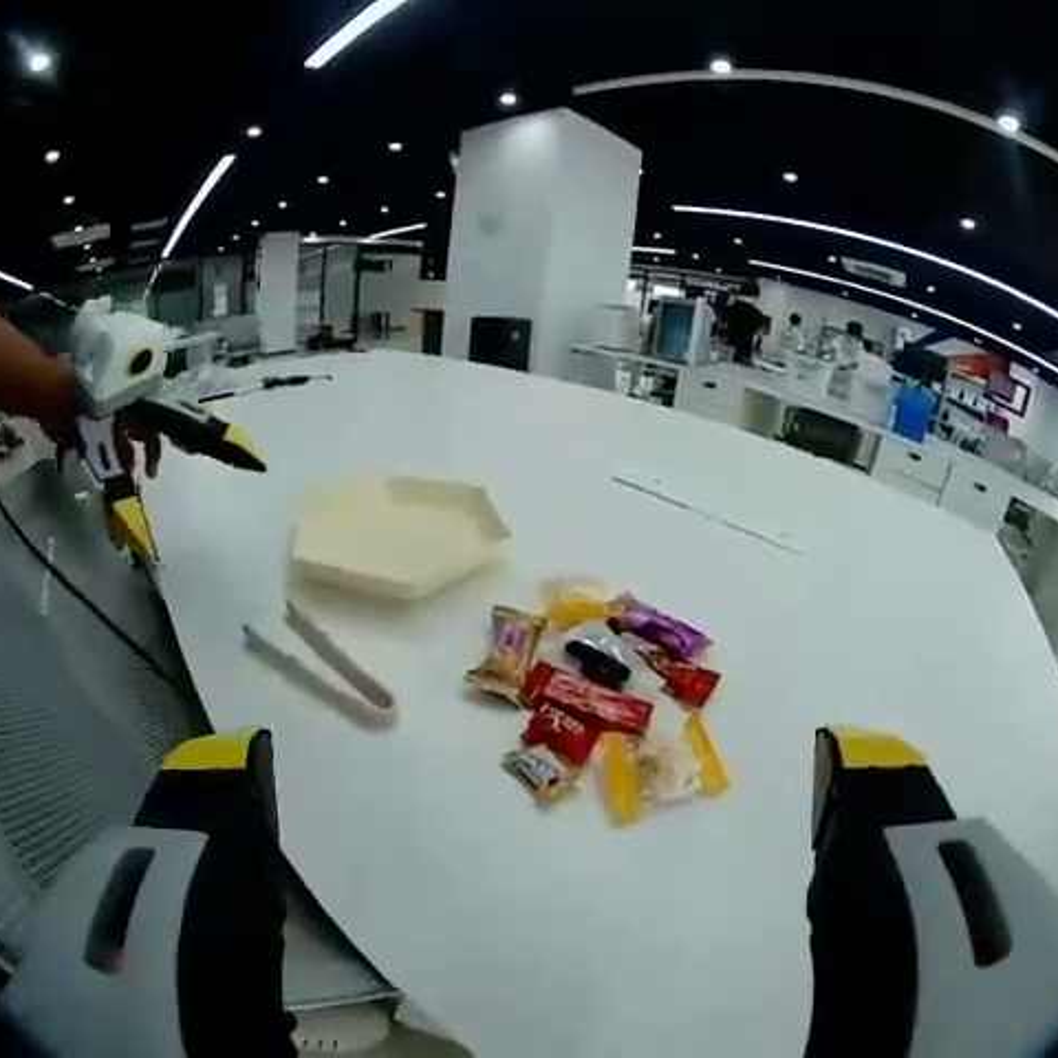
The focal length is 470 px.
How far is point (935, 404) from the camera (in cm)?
165.6
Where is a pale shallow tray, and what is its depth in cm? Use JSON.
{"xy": [382, 534], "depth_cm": 45.7}
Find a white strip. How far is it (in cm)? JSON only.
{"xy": [710, 210], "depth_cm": 414.3}
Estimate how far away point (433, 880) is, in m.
0.176
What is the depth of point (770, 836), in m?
0.203
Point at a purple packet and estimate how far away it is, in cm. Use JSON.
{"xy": [635, 618], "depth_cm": 35.9}
